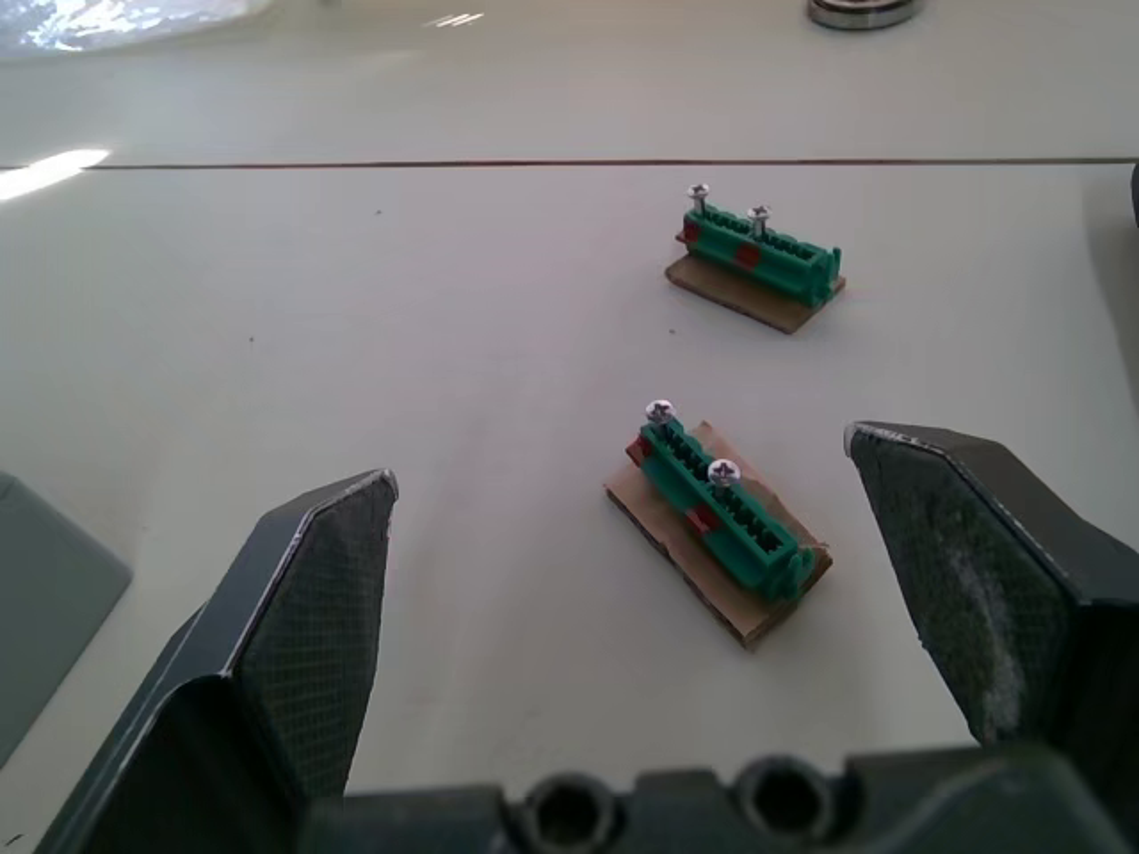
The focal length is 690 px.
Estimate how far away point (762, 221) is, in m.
0.184
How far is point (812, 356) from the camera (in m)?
0.180
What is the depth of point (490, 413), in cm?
19.0
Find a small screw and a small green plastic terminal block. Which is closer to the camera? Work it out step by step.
Small screw: at (698, 191), depth: about 20.0 cm
Small green plastic terminal block: at (753, 547), depth: about 13.1 cm
Depths: 13.1 < 20.0
Closer to the camera: small green plastic terminal block
